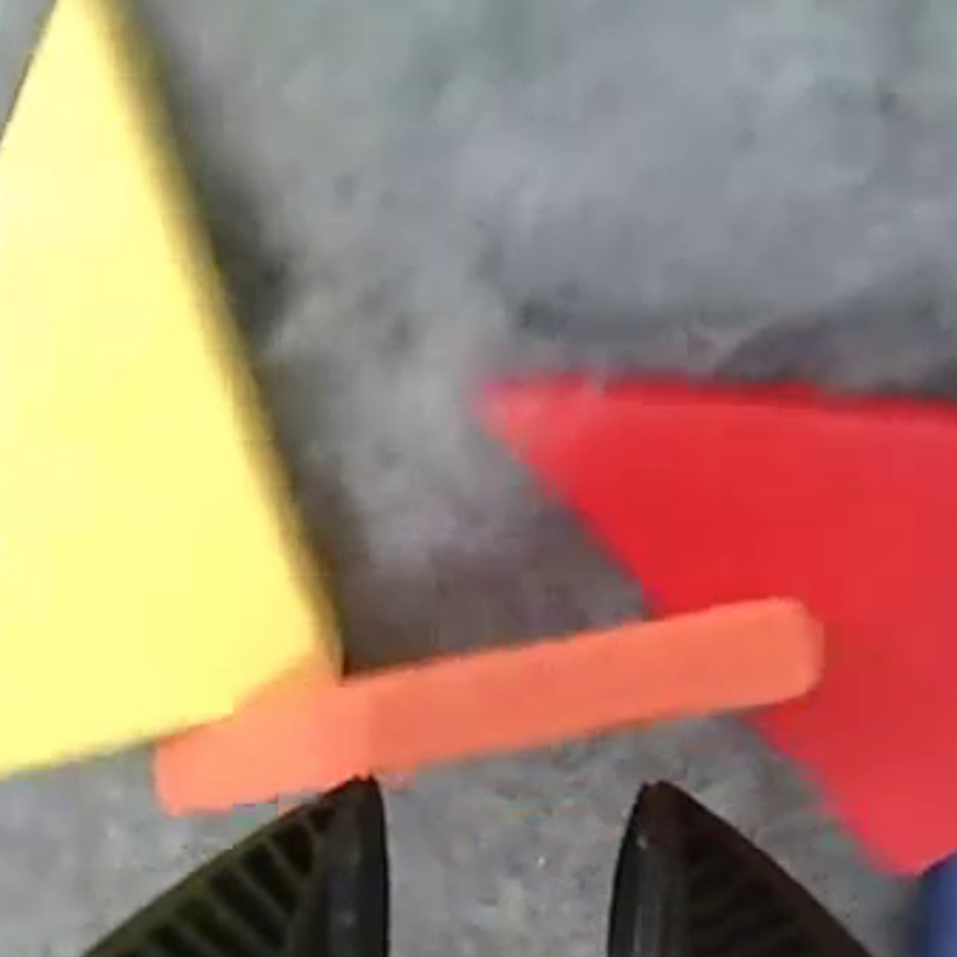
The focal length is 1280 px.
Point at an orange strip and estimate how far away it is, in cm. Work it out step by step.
Position in the image: (489, 702)
Edges: (157, 762), (821, 636)
Apparent size = √((821 - 157)² + (762 - 636)²) = 676 px
Physical size ≈ 7.4 cm
Distance = focal length · physical size / apparent size = 1280 · 7.4 / 676 = 14.0 cm
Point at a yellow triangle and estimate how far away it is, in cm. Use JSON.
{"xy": [49, 509], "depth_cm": 12.8}
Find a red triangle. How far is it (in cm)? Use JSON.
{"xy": [944, 580], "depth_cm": 12.8}
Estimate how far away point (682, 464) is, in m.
0.12
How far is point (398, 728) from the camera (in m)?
0.14
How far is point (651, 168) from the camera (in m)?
0.12
